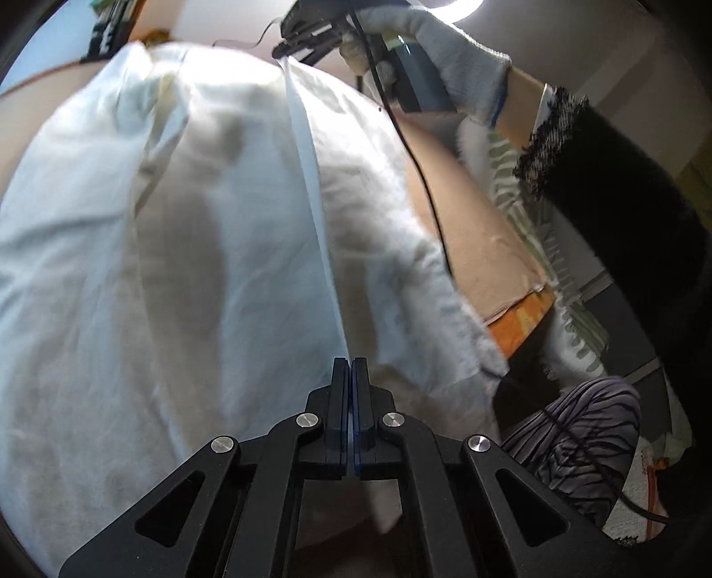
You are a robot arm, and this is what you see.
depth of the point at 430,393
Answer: That's 14.8 cm.
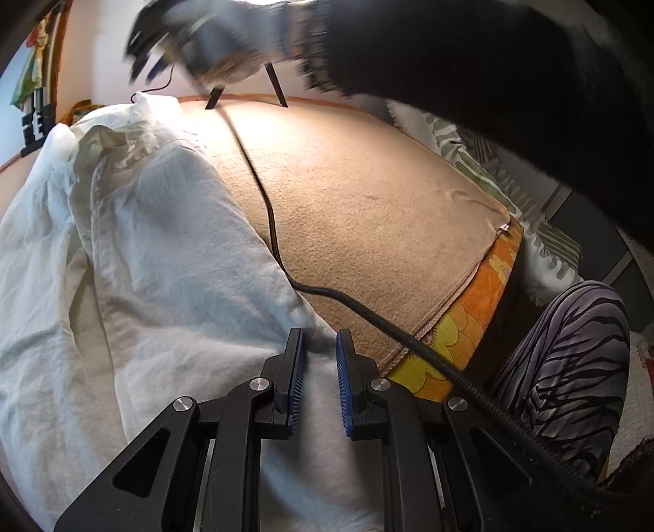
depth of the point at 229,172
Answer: That's 22.9 cm.
